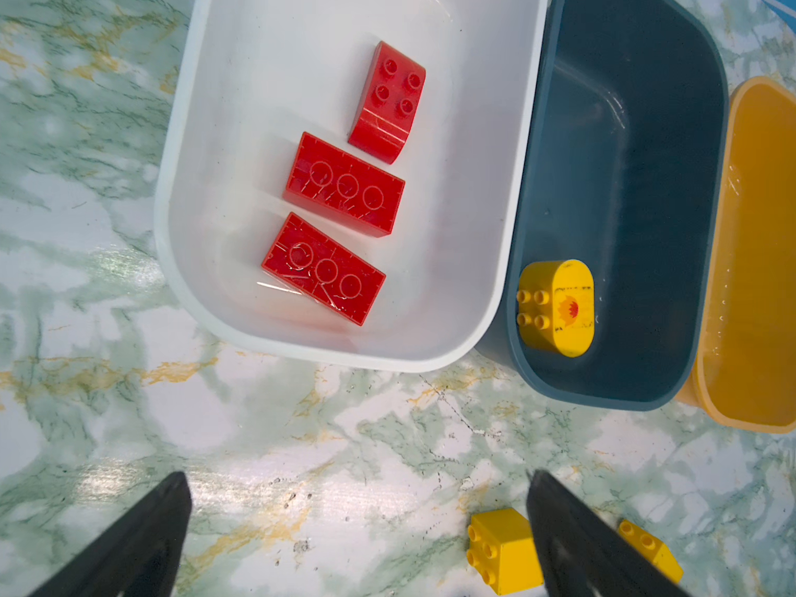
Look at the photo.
<question>I need the orange tub at x=754, y=377 at the white tub at x=277, y=55. Do I move it left or right in the picture?
A) right
B) left</question>
<answer>B</answer>
<question>To get to the orange tub at x=754, y=377, must the red lego brick at x=309, y=261 move right or left in the picture?
A) left
B) right</question>
<answer>B</answer>
<question>Along the camera's depth axis, is the white tub at x=277, y=55 closer or farther than the orange tub at x=754, y=377?
A) closer
B) farther</question>
<answer>A</answer>
<question>what vertical direction in the picture gets the gripper away from the red lego brick at x=309, y=261, down or up?
A) down
B) up</question>
<answer>A</answer>
